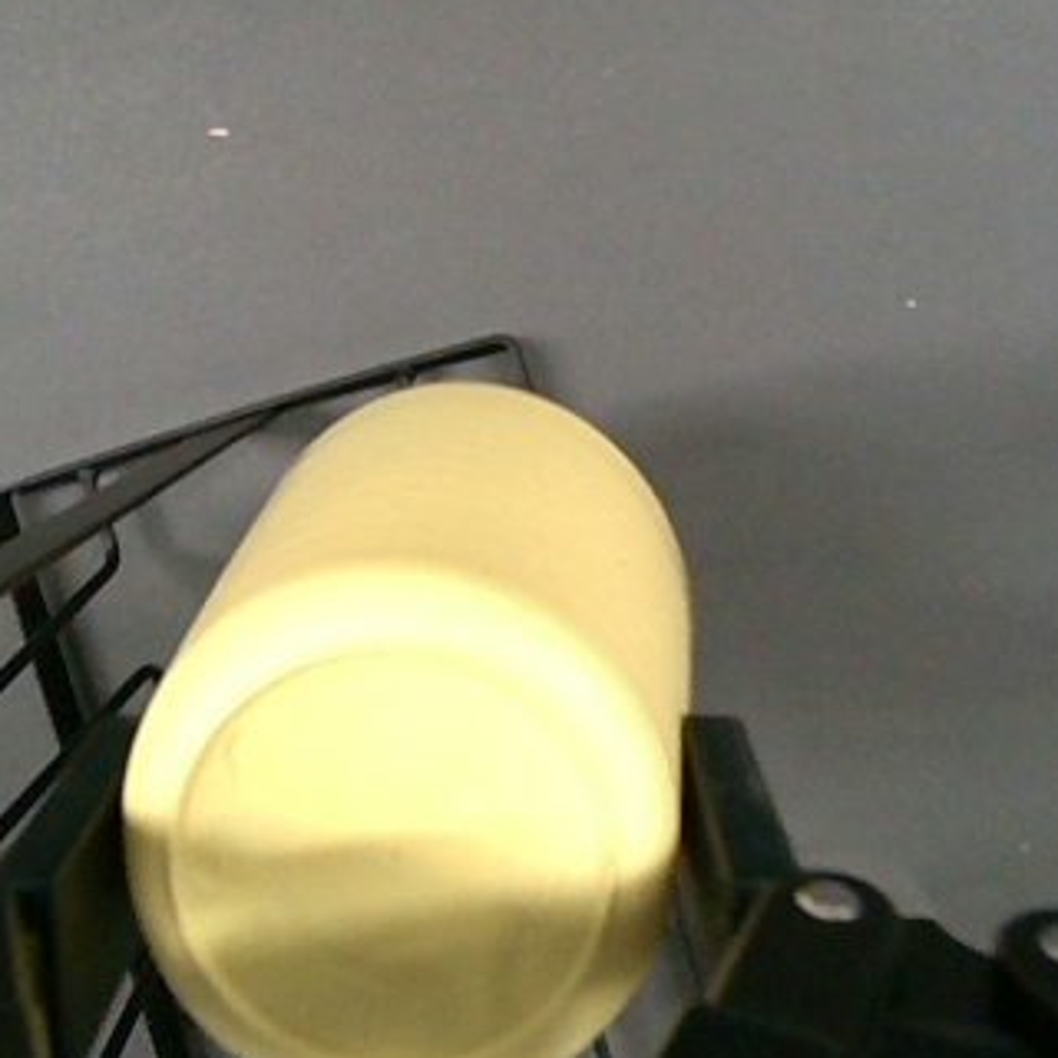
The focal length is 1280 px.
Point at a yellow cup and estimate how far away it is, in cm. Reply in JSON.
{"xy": [408, 791], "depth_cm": 12.6}
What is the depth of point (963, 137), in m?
0.286
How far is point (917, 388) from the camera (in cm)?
29.1
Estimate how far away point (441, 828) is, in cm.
12.6
